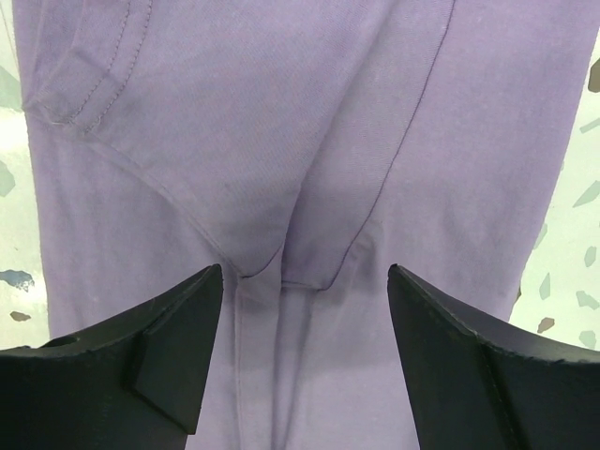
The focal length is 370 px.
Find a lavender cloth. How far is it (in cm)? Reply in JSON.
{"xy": [307, 145], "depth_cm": 16.1}
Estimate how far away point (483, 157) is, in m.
0.174
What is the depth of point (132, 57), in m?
0.143
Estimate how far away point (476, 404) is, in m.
0.073
